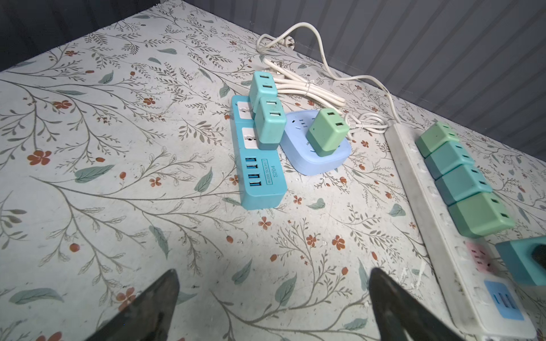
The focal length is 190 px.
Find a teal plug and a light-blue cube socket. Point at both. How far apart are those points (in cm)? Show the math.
Teal plug: at (270, 118), depth ≈ 20.6 cm
Light-blue cube socket: at (463, 182), depth ≈ 26.0 cm
Difference in the image plane ≈ 27.1 cm
Depth difference = 26.0 - 20.6 = 5.4 cm
Distance = sqrt(difference in the image plane^2 + depth difference^2) = sqrt(27.1^2 + 5.4^2) = 27.6 cm
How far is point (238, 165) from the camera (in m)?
0.24
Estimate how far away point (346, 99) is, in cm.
43.1
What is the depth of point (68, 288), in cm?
14.9
